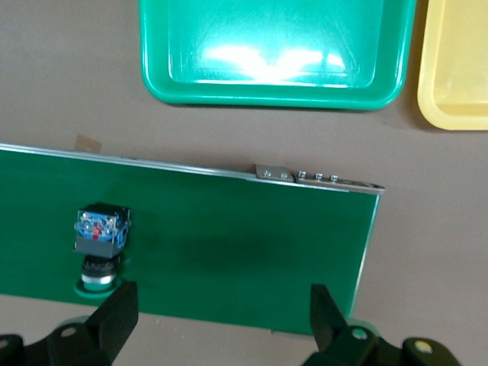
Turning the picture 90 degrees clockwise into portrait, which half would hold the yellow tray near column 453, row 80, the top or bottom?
bottom
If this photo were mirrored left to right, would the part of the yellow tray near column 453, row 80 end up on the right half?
no
